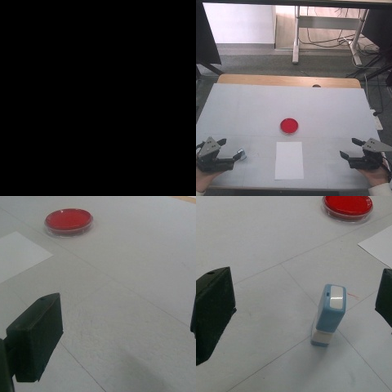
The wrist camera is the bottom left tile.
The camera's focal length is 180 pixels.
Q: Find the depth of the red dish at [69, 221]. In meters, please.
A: approximately 0.295 meters
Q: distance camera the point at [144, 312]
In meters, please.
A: approximately 0.174 meters
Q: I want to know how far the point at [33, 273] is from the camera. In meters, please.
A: approximately 0.225 meters
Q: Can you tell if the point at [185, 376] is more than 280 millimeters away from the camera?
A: nope
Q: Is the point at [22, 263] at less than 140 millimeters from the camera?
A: nope
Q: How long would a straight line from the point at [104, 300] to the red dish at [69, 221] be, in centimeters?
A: approximately 17.5 centimeters
